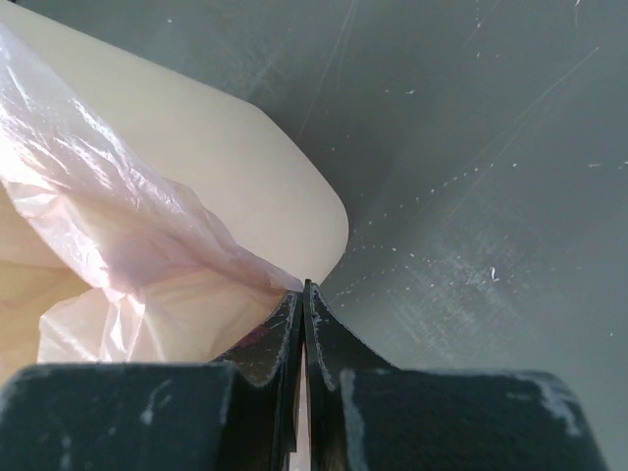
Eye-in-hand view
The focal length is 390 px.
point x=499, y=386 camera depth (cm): 3.3
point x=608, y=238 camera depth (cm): 28.3
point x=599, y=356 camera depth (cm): 30.0
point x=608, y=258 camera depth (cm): 28.5
